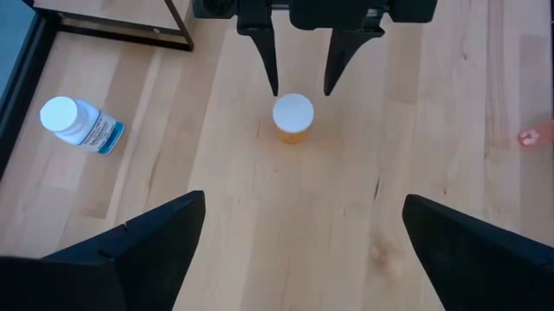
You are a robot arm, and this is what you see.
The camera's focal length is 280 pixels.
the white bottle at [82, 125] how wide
4.9 cm.
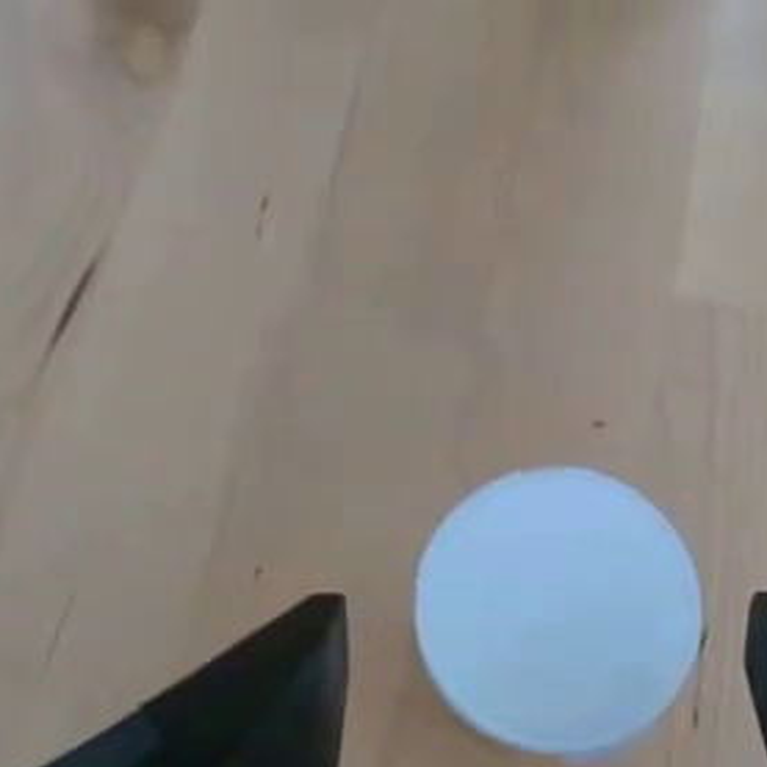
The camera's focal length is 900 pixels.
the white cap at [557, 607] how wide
4.4 cm.
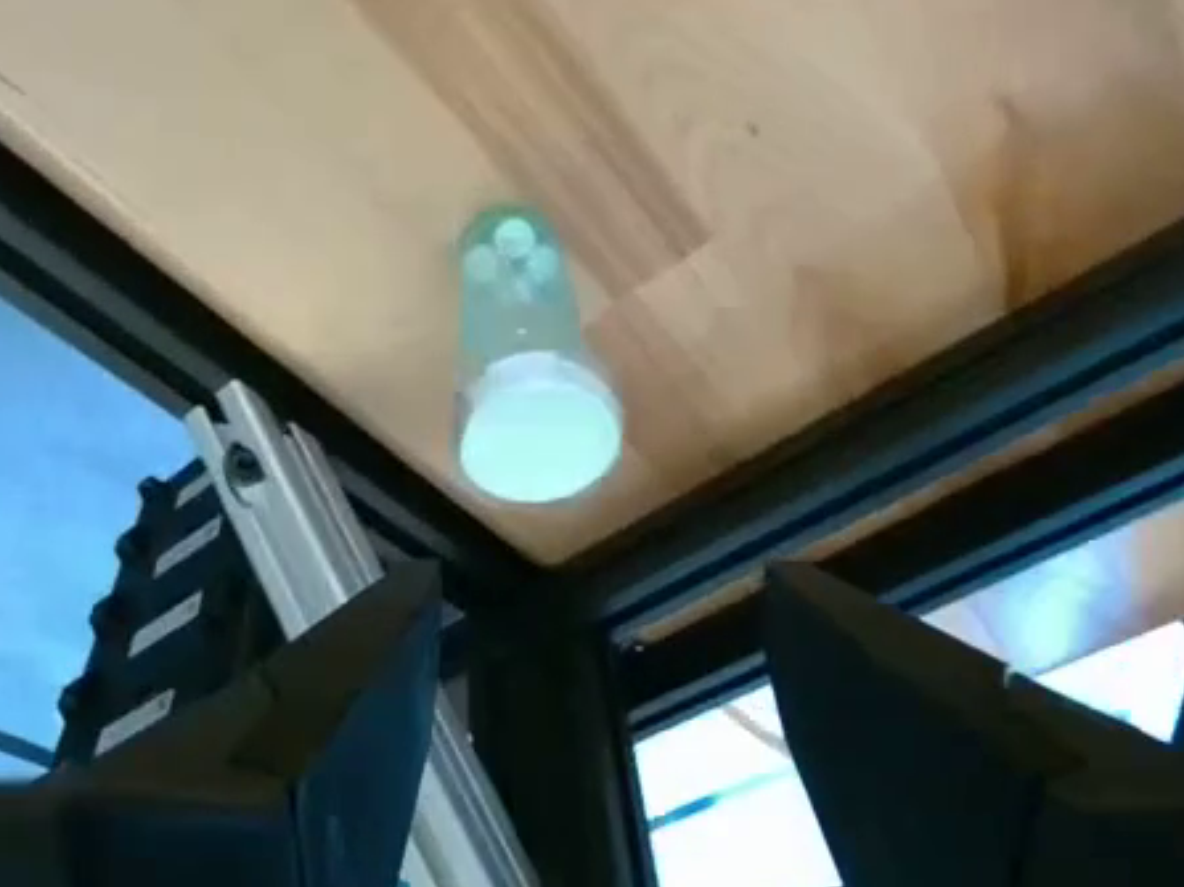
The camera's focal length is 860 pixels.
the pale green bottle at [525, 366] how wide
2.3 cm.
